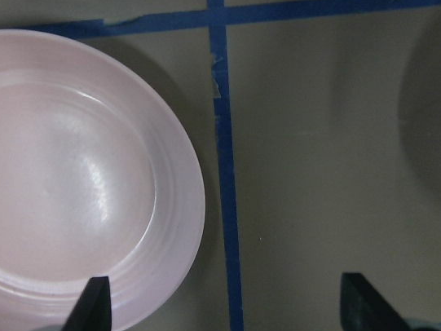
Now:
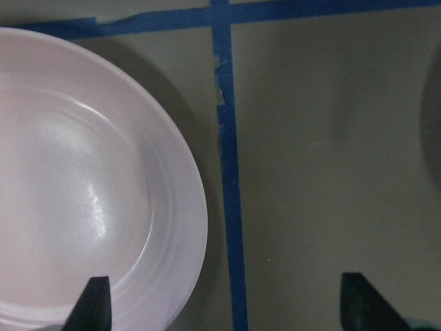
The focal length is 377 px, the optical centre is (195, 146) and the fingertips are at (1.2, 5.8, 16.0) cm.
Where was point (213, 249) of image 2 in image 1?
[211, 227]
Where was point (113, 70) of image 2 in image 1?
[120, 67]
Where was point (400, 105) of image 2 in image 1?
[381, 98]
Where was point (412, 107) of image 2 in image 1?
[392, 99]
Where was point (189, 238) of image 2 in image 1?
[188, 218]
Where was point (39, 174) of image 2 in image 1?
[52, 161]
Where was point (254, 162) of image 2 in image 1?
[248, 150]
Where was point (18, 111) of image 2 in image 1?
[33, 103]
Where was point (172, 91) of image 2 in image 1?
[173, 86]
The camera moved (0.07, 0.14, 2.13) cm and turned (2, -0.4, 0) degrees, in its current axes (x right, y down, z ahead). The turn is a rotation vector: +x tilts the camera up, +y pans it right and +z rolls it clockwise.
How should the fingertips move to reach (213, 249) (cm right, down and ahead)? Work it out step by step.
In image 1: (211, 227)
Lens distortion: small
Without the rotation = (211, 227) rotated by (-2, 0.4, 0) degrees = (214, 241)
Shift in y = 241 - 249 = -8 px, too small to triangulate
Estimated depth ≈ 22.1 cm
Right of the camera = (x - centre x) · depth / focal length = (213 - 195) · 22.1 / 377 = 1.1 cm
Down from the camera = (y - centre y) · depth / focal length = (249 - 146) · 22.1 / 377 = 6.0 cm
From the fingertips = (right, down, depth) - fingertips = (1.1, 6.0, 22.1) - (1.2, 5.8, 16.0) = (-0.1, 0.2, 6.1) cm
Is that point where the fingertips would close? no
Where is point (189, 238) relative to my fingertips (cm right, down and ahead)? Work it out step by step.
In image 1: (188, 218)
Lens distortion: small
Without the rotation = (188, 218) rotated by (-2, 0.4, 0) degrees = (191, 232)
Shift in y = 232 - 238 = -6 px, too small to triangulate
Estimated depth ≈ 21.7 cm
Right of the camera = (x - centre x) · depth / focal length = (189 - 195) · 21.7 / 377 = -0.3 cm
Down from the camera = (y - centre y) · depth / focal length = (238 - 146) · 21.7 / 377 = 5.3 cm
From the fingertips = (right, down, depth) - fingertips = (-0.3, 5.3, 21.7) - (1.2, 5.8, 16.0) = (-1.5, -0.5, 5.7) cm
Is that point where the fingertips would close? no
